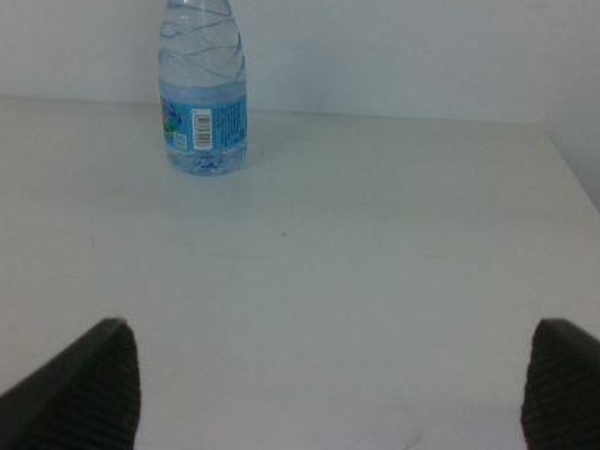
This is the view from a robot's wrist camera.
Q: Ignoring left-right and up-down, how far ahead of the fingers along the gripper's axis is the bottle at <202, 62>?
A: 38 centimetres
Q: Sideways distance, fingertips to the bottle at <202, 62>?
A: left 8 centimetres
